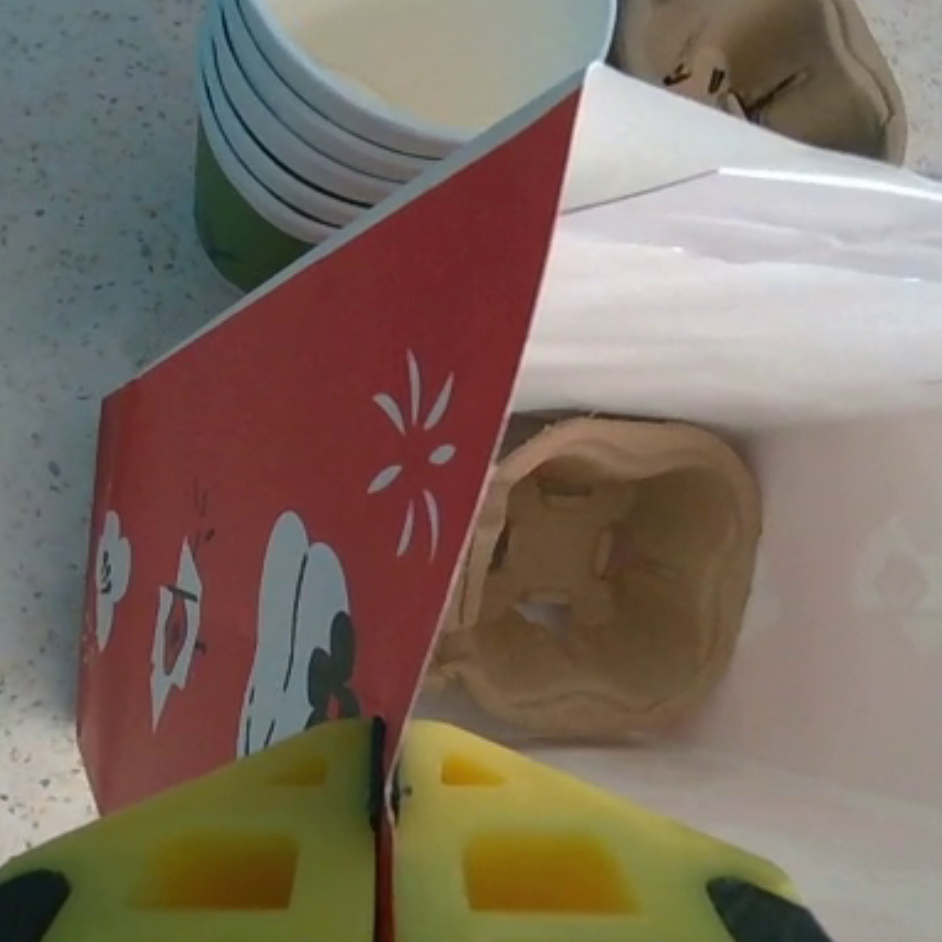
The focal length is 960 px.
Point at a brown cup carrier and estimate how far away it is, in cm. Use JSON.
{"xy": [607, 573], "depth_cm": 32.1}
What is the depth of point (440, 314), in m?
0.092
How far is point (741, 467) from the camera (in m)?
0.290
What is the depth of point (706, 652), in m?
0.296
